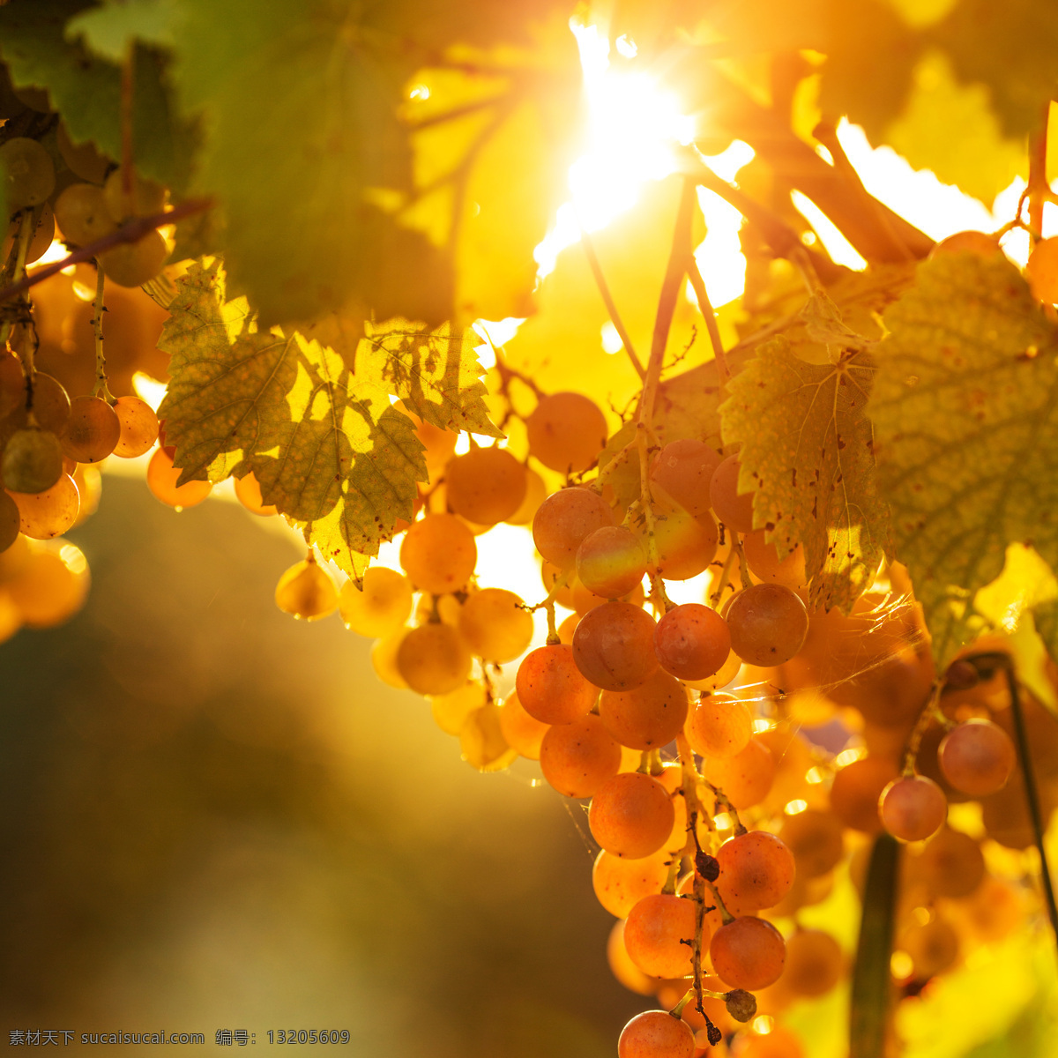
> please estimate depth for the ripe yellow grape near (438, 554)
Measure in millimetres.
248 mm, roughly.
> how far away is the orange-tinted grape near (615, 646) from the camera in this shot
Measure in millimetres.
181 mm from the camera.
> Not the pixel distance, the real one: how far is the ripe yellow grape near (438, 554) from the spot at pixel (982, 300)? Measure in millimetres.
That's roughly 121 mm.
